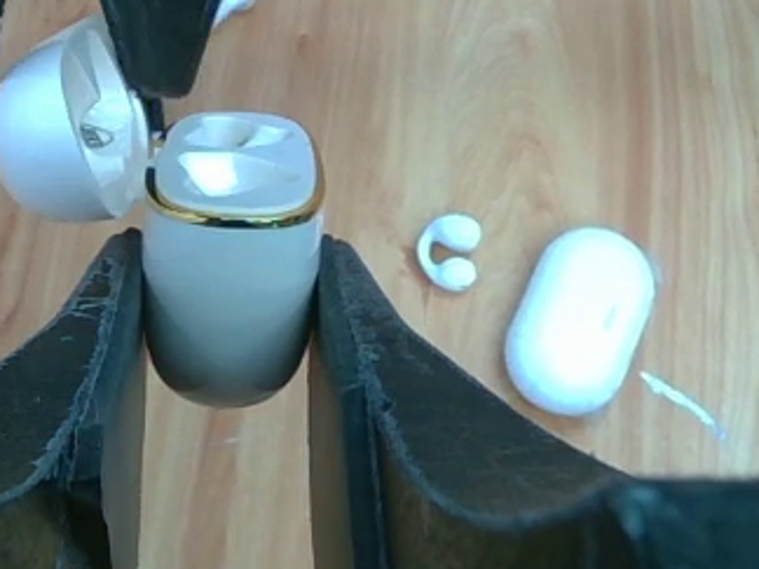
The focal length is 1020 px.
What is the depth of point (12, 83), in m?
0.130
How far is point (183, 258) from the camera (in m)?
0.116
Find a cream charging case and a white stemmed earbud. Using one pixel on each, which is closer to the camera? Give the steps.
Cream charging case: pixel (230, 179), depth: about 11.6 cm
White stemmed earbud: pixel (450, 230), depth: about 37.0 cm
Depths: 11.6 < 37.0
Closer to the camera: cream charging case
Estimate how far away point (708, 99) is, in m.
0.397
